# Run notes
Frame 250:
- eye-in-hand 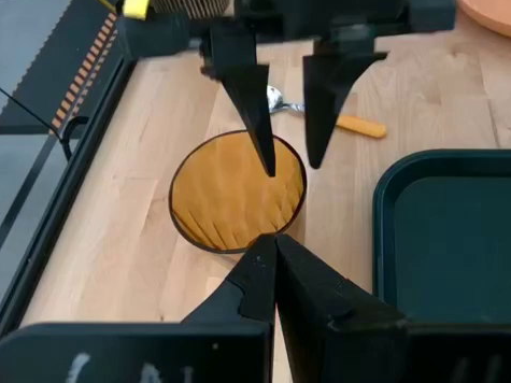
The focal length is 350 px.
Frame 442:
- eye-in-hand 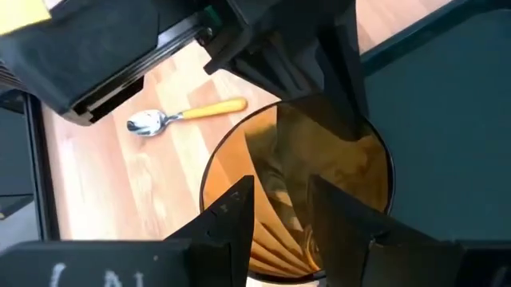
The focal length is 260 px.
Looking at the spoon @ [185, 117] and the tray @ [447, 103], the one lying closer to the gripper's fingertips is the tray.
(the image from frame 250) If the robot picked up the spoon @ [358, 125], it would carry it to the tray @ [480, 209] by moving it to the right in the frame.
